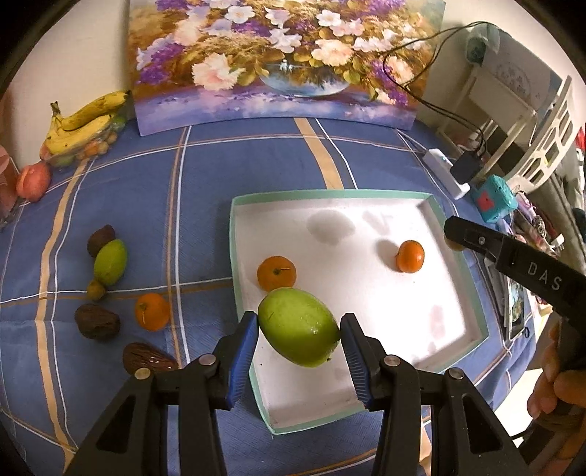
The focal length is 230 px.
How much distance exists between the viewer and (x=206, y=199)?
248mm

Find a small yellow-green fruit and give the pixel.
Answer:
[96,290]

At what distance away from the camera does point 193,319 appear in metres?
0.192

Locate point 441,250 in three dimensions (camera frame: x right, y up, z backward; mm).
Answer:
(213, 11, -279)

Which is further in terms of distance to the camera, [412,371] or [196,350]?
[196,350]

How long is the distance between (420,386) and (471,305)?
10.43 inches

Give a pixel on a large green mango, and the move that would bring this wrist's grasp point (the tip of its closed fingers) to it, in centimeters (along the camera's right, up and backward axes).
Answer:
(299, 326), offset (0.2, 0.2, 2.7)

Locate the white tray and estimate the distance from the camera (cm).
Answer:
(366, 305), 22.5 cm

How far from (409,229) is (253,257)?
0.213 m

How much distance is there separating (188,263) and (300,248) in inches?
4.78

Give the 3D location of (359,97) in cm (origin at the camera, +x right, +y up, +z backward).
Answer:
(12.5, 31.4, -34.8)

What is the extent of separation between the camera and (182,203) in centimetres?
24.1

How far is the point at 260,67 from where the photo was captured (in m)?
0.267

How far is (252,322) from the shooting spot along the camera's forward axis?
0.337 feet

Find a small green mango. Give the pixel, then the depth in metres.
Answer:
[110, 262], 0.170 metres

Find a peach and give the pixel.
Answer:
(33, 179)

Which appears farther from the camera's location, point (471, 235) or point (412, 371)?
point (471, 235)

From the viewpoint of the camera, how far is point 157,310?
16.7cm

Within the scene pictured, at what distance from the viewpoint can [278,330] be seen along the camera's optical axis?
0.105 metres

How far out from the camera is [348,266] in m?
0.242

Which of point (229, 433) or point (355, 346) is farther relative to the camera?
point (229, 433)
